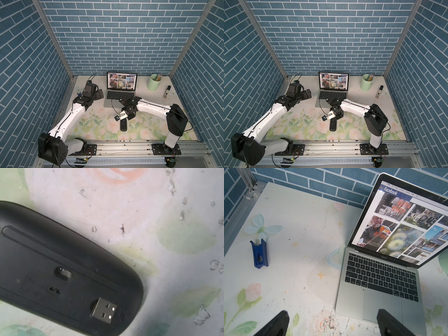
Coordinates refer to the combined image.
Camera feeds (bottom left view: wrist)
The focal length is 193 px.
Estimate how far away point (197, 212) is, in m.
0.140
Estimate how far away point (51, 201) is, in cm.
12.7
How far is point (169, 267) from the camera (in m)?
0.148
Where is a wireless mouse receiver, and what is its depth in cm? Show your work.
Position in the image: (104, 310)
Edges: (94, 306), (114, 314)
Span in pixels = sqrt((114 - 94)**2 + (314 - 306)**2) = 22 px
Physical span ~ 1.5 cm
Depth = focal length * physical span / span in pixels = 193 * 1.5 / 22 = 13.2 cm
